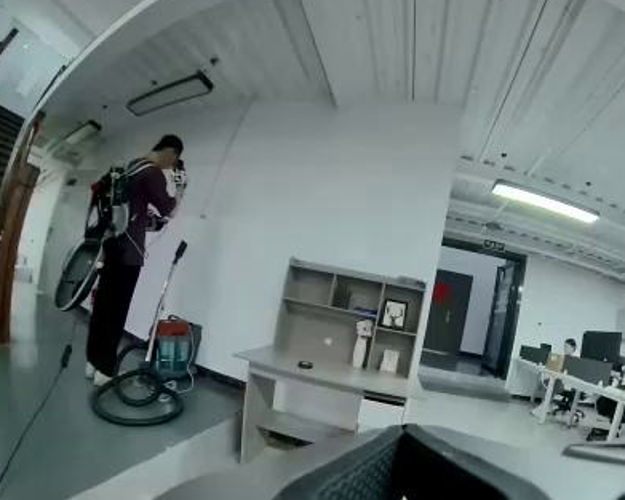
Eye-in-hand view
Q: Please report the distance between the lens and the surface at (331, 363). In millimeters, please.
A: 1353 mm
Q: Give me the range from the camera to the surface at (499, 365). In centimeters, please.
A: 291.7 cm
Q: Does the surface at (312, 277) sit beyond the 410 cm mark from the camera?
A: nope
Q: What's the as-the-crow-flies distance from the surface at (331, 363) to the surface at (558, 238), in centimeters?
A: 395.5 cm
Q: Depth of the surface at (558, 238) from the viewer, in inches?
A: 100.0 in
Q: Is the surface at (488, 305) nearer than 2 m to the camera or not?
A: nope
